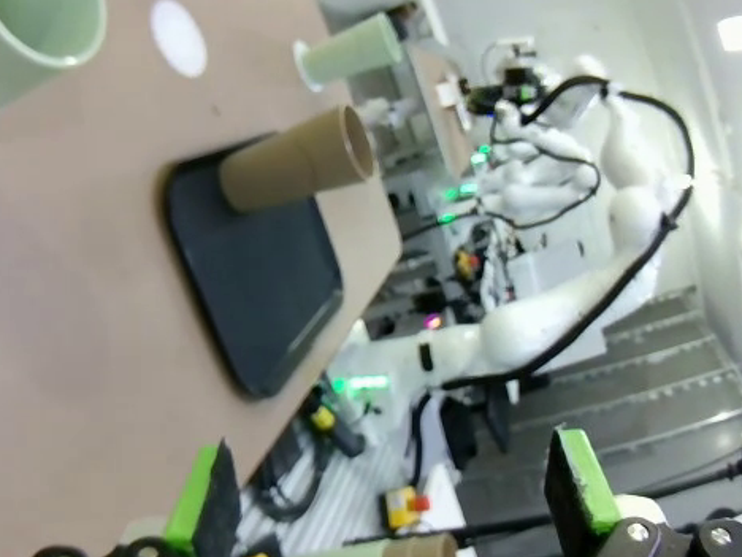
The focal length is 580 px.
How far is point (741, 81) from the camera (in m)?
3.193
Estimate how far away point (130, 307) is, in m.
0.452
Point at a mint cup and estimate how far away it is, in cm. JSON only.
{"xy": [15, 15], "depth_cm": 26.6}
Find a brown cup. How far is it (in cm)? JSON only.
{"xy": [324, 153], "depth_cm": 56.9}
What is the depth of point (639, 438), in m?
3.785
